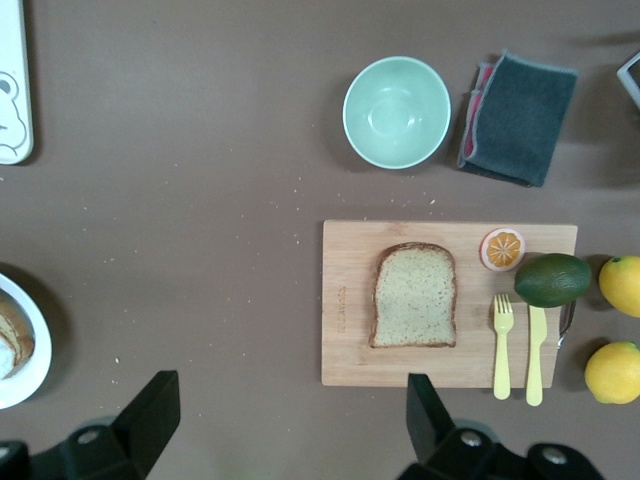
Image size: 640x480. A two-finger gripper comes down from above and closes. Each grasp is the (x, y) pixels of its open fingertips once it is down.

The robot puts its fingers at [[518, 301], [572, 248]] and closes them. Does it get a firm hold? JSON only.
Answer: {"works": true}

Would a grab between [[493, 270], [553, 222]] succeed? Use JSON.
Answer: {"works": false, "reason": "misses"}

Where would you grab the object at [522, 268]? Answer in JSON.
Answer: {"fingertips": [[535, 310], [565, 248]]}

